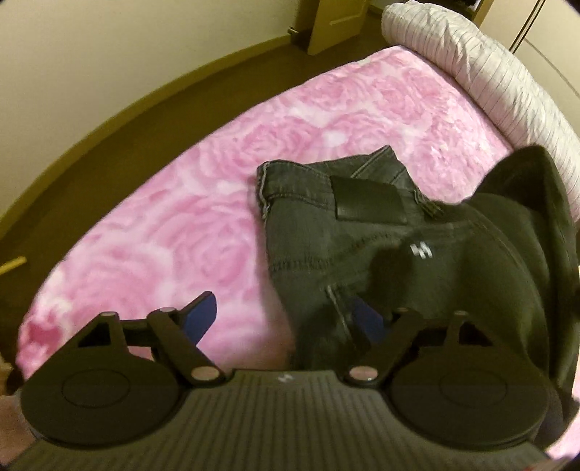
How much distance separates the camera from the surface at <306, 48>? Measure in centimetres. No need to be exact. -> ~133 centimetres
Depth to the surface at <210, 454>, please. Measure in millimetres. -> ~38 millimetres
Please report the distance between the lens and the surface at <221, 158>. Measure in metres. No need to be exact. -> ~0.26 metres
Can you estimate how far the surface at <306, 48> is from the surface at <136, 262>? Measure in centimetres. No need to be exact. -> ~159 centimetres
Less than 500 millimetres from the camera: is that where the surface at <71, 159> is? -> no
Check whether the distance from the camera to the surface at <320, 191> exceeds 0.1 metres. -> yes
